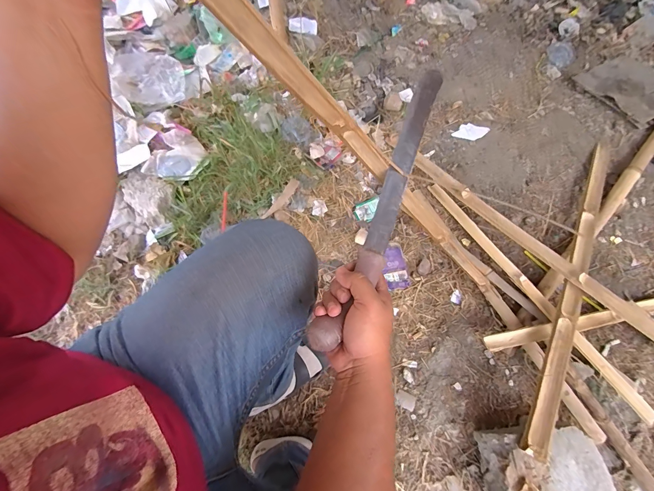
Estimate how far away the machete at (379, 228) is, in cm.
39.5
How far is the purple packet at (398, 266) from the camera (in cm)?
85.2
